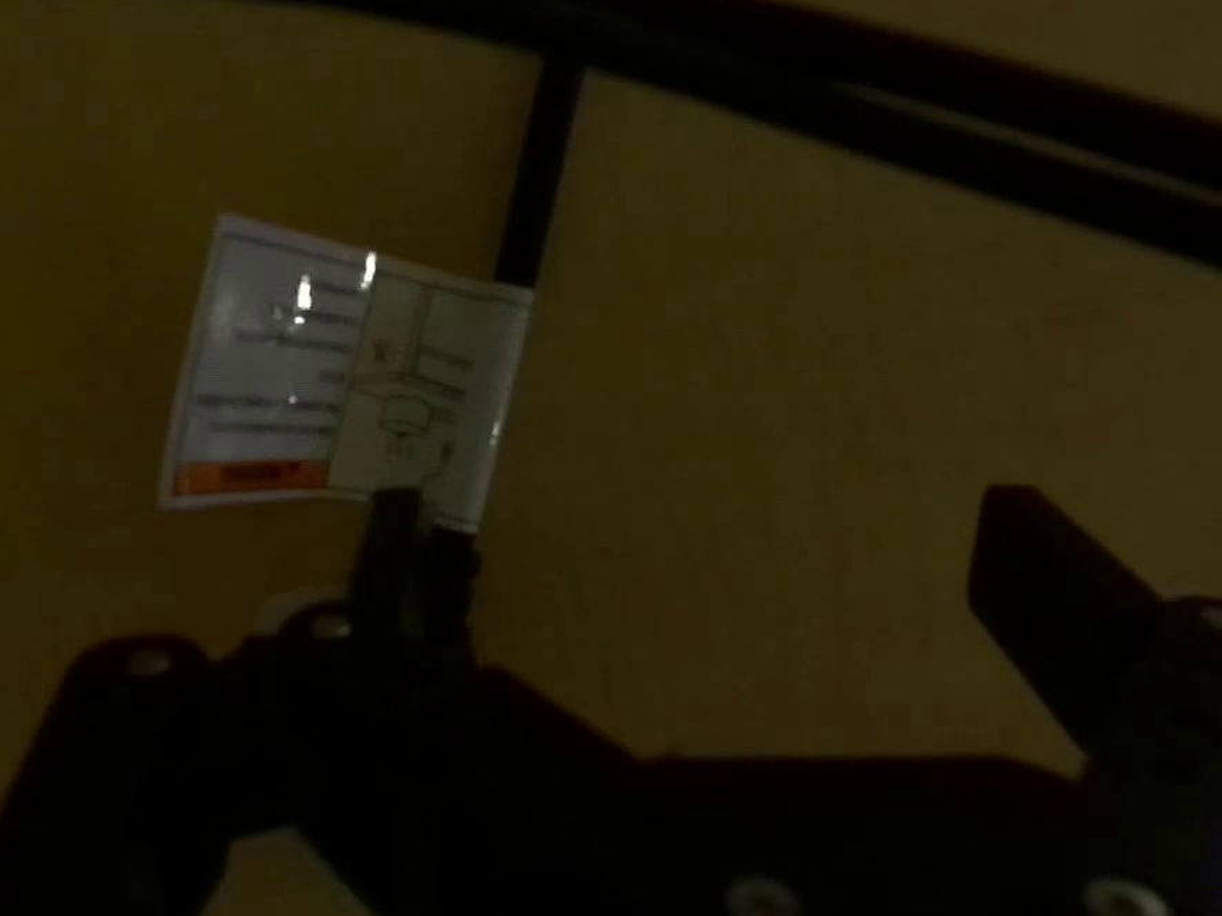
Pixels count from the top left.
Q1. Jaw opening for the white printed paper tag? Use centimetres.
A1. 5.8

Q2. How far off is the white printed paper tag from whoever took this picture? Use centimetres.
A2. 18.5

